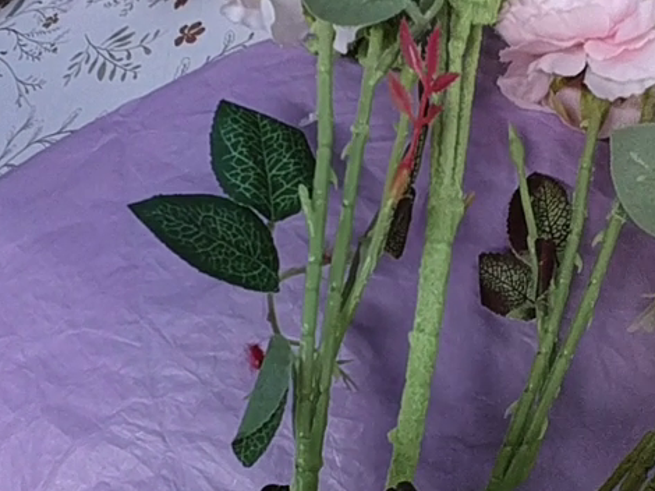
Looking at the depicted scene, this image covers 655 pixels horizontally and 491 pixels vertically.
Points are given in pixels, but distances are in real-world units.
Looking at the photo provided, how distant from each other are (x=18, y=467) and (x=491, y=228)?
0.198 meters

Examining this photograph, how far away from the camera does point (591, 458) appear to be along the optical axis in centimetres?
11.6

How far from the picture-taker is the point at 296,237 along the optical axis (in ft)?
0.524

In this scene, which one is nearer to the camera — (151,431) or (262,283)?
(262,283)

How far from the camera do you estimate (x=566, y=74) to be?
0.131 m

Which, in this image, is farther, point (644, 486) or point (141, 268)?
point (141, 268)

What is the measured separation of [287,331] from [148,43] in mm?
169

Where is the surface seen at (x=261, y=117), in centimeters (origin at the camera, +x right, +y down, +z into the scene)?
(-2.0, -3.9, 14.2)

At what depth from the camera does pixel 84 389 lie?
15.3 centimetres

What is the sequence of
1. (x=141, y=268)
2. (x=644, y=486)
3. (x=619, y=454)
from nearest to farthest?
(x=644, y=486) < (x=619, y=454) < (x=141, y=268)

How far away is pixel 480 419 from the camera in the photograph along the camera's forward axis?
0.128 meters

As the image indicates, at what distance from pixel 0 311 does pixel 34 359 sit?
3.3cm

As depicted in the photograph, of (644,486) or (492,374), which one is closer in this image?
(644,486)

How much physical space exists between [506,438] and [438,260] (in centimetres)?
5.2

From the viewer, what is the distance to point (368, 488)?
0.126 metres

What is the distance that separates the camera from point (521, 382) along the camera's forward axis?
12.9 centimetres

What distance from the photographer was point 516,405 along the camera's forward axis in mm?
127

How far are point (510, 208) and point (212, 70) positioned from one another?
0.140 metres

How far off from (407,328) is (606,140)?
0.325 feet

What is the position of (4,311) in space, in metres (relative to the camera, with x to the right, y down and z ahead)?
(-0.140, 0.028, 0.172)

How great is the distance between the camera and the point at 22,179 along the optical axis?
0.200 metres

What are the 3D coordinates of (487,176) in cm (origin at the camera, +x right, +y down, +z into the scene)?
(5.5, -2.4, 15.6)

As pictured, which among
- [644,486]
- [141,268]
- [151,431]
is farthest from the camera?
[141,268]
